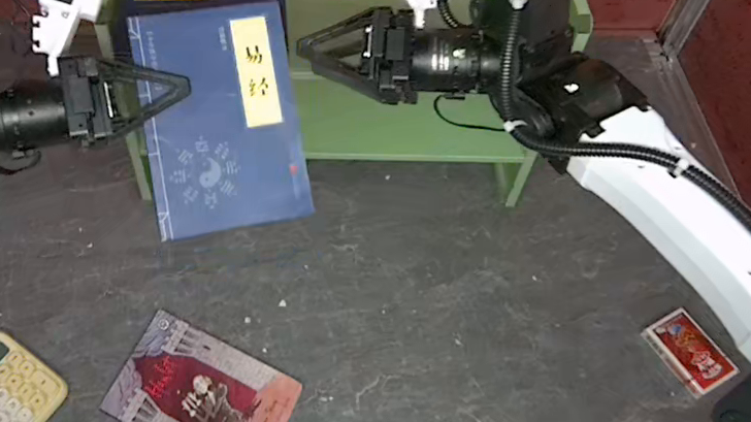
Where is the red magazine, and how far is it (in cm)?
(205, 404), 84.8 cm
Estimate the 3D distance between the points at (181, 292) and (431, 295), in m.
0.32
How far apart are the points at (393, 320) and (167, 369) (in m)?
0.28
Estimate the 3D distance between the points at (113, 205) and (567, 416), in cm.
62.5
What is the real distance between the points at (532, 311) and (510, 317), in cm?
3.3
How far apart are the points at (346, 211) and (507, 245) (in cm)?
21.9
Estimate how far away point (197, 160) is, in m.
0.62
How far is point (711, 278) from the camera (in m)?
0.49
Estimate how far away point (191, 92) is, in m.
0.62
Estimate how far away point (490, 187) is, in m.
1.05
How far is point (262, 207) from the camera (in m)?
0.64
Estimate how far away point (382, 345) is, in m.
0.91
